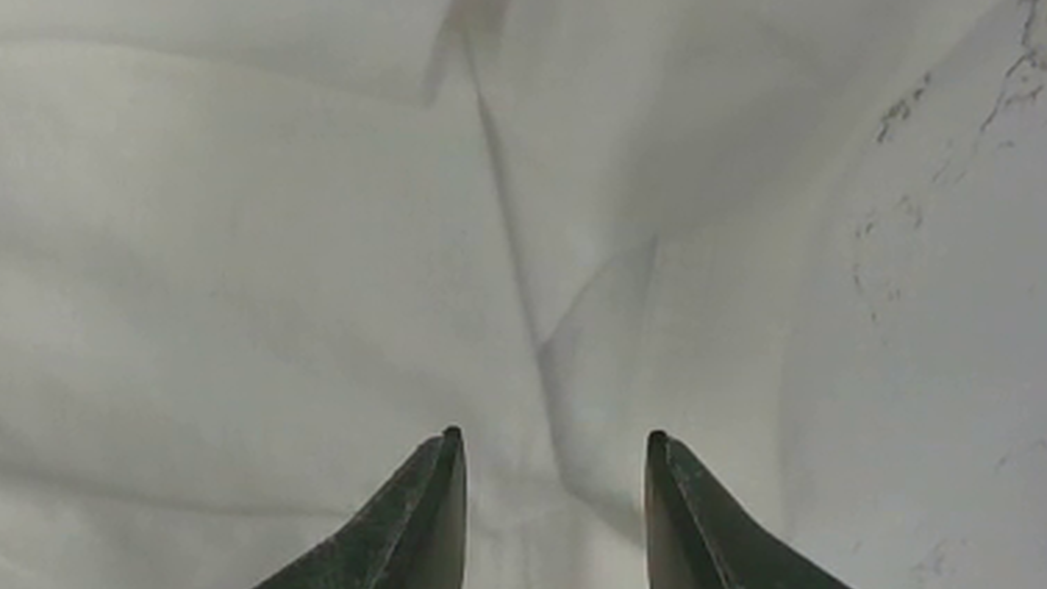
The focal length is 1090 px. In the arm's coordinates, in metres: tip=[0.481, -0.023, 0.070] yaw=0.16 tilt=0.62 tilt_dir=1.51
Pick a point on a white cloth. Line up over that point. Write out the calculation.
White cloth: pixel (248, 62)
Spot straight below the gripper: (509, 352)
Error right in the picture ≈ -0.040 m
Error up in the picture ≈ 0.053 m
Picture right, in the arm's axes = (cos(yaw), sin(yaw)) = (cos(0.16), sin(0.16)) = (0.987, 0.159)
Picture up, in the arm's axes = (-sin(yaw), cos(yaw)) = (-0.159, 0.987)
Move = error right × picture right + error up × picture up = -0.040 × (0.987, 0.159) + 0.053 × (-0.159, 0.987) = (-0.048, 0.046) m
Target = tip + move = (0.481, -0.023) + (-0.048, 0.046) = (0.433, 0.023) m
Length of the move = √((-0.048)² + 0.046²) = 0.066 m
Lined up before moving (within 0.02 m)? 0.066 ≥ 0.02, so no
